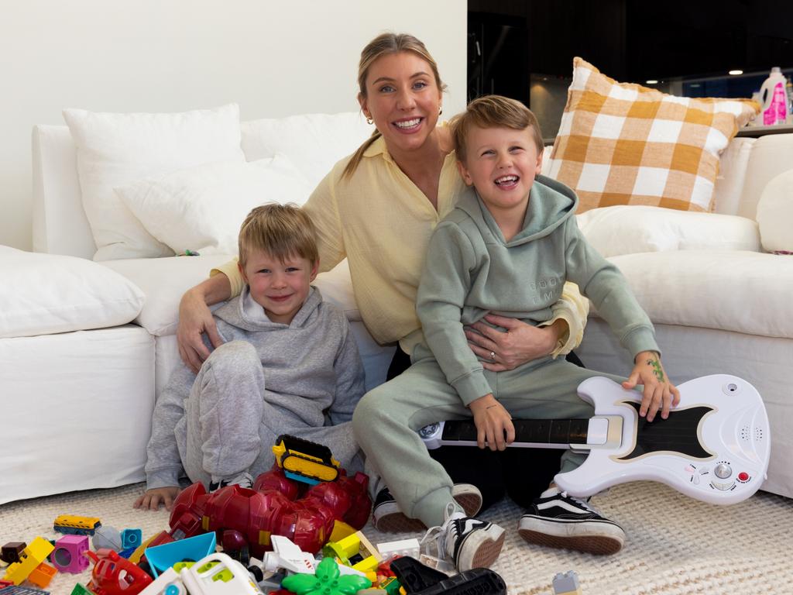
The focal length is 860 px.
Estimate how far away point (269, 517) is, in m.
1.17
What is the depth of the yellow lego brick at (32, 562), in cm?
112.7
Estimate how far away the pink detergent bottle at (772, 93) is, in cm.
315.4
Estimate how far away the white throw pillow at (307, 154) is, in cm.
233.8
